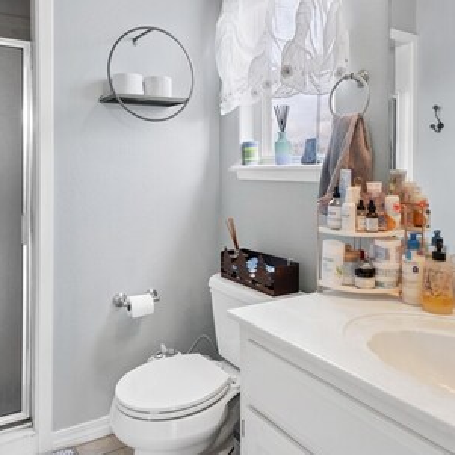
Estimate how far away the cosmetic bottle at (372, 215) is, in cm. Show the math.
Edges: (372, 198), (372, 231)
True span: about 10.1 cm
Span in the image = 231 - 198 = 33 px
Focal length: about 430 px
Distance = focal length * true span / span in the image = 430 * 10.1 / 33 = 131.6 cm
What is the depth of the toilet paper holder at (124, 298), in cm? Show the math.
Edges: (112, 303), (159, 297)
True span: about 21.7 cm
Span in the image = sqrt((159 - 112)^2 + (303 - 297)^2) = 47 px
Distance = focal length * true span / span in the image = 430 * 21.7 / 47 = 198.5 cm
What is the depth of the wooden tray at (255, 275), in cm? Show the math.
Edges: (219, 261), (299, 282)
True span: about 33.2 cm
Span in the image = sqrt((299 - 219)^2 + (282 - 261)^2) = 83 px
Distance = focal length * true span / span in the image = 430 * 33.2 / 83 = 172.0 cm
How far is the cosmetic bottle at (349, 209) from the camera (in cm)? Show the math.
Edges: (351, 186), (346, 232)
True span: about 14.4 cm
Span in the image = sqrt((351 - 346)^2 + (232 - 186)^2) = 46 px
Distance = focal length * true span / span in the image = 430 * 14.4 / 46 = 134.6 cm
